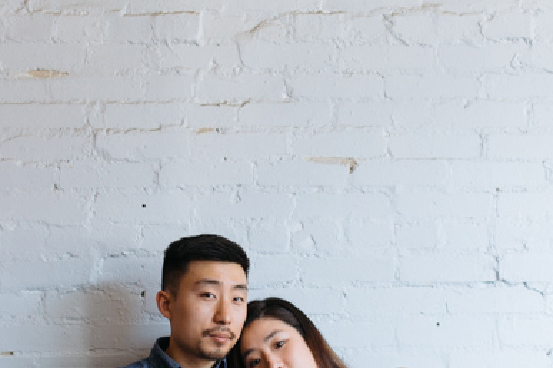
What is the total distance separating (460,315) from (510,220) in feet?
0.81

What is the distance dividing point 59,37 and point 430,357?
1101 millimetres

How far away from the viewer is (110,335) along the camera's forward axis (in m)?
1.85

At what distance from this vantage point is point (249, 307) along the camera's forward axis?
1.78m

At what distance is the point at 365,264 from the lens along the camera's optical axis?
1.91 meters

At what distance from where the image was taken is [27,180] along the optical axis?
1.88m

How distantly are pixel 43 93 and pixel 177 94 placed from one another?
30 cm

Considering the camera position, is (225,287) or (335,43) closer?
(225,287)

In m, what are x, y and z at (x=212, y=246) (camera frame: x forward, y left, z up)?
(1.71, 0.13, -0.12)

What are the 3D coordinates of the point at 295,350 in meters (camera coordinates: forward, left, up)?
(1.66, -0.04, -0.33)

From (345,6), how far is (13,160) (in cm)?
83

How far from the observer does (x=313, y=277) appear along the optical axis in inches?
74.7

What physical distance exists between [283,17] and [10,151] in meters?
0.69

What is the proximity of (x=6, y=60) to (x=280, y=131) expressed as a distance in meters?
0.64

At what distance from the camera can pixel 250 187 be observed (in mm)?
1915

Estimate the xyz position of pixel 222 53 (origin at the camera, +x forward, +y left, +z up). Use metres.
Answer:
(1.96, 0.12, 0.30)

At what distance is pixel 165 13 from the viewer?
77.3 inches

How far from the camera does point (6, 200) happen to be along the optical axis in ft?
6.16

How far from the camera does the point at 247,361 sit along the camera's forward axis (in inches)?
66.0
